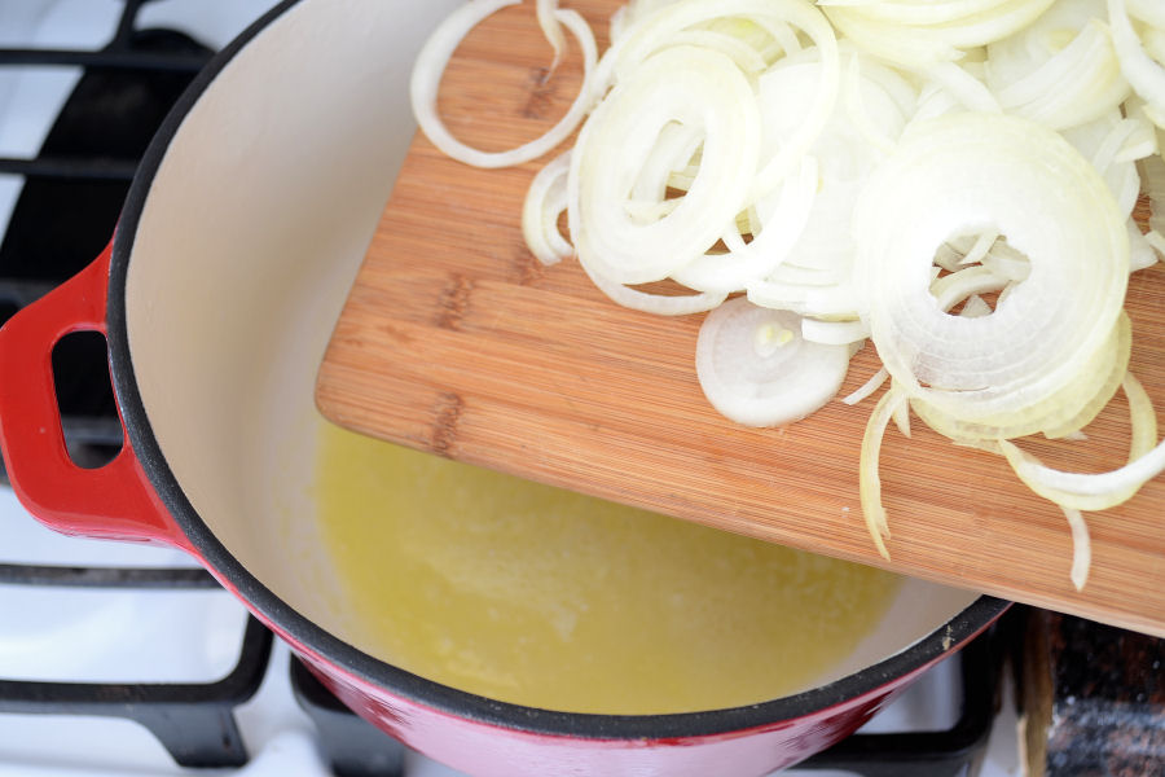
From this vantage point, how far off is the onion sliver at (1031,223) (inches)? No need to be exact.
about 17 inches
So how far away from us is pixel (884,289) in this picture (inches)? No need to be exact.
about 17 inches
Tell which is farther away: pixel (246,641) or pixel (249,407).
pixel (249,407)
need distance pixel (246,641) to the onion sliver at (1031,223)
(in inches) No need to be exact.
about 10 inches
